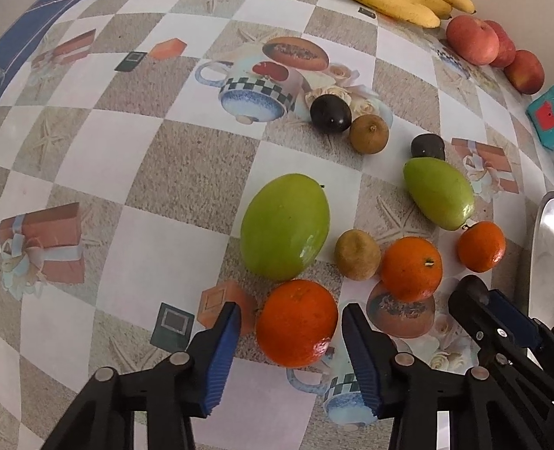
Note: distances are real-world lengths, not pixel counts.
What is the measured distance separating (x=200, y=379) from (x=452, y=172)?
0.164 m

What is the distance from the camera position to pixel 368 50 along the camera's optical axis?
7.45 inches

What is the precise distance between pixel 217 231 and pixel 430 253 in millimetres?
116

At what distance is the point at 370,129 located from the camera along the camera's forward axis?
14.2 centimetres

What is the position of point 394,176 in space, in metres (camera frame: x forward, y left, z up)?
(0.163, -0.078, 0.033)

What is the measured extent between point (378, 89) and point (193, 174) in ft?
0.506

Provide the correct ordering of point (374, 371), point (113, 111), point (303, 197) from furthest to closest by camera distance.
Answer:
point (113, 111) > point (303, 197) > point (374, 371)

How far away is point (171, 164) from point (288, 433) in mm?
170

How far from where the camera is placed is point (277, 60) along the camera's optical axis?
0.174 meters

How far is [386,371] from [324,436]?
0.090 m

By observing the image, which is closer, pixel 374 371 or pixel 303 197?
pixel 374 371

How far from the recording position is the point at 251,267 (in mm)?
115

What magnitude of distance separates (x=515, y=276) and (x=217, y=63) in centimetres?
30.5

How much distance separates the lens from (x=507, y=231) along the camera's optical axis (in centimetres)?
17.0

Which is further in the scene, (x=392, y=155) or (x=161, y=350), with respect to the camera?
(x=392, y=155)

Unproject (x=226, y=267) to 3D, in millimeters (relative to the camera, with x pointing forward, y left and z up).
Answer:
(135, 27, -22)

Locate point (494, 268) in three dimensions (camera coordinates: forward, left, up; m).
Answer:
(0.159, -0.177, -0.033)

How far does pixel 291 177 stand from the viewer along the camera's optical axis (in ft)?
0.389

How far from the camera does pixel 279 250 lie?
108 millimetres

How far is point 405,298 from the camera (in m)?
0.125

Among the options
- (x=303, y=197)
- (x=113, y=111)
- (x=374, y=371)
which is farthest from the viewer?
(x=113, y=111)

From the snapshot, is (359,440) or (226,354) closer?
(226,354)

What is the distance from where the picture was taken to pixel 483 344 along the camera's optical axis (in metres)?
0.098
